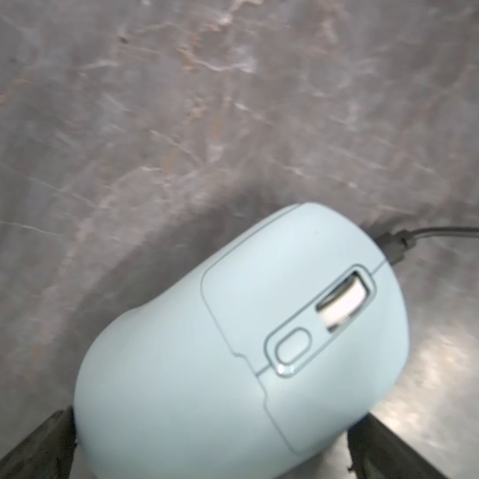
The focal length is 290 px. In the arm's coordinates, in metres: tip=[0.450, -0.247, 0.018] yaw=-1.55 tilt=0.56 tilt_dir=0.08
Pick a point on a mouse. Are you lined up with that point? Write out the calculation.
Mouse: pixel (227, 378)
Where the gripper would land: (209, 422)
Gap right in the picture ≈ 0.005 m
Gap up in the picture ≈ 0.020 m
Picture right, in the arm's axes = (cos(yaw), sin(yaw)) = (cos(-1.55), sin(-1.55)) = (0.021, -1.000)
Picture up, in the arm's axes = (-sin(yaw), cos(yaw)) = (1.000, 0.021)
Move = gap right × picture right + gap up × picture up = 0.005 × (0.021, -1.000) + 0.020 × (1.000, 0.021) = (0.020, -0.005) m
Goal = tip + move = (0.450, -0.247) + (0.020, -0.005) = (0.470, -0.252) m
Distance to move = √(0.020² + (-0.005)²) = 0.021 m
Lined up (within 0.02 m)? 0.021 ≥ 0.02, so no
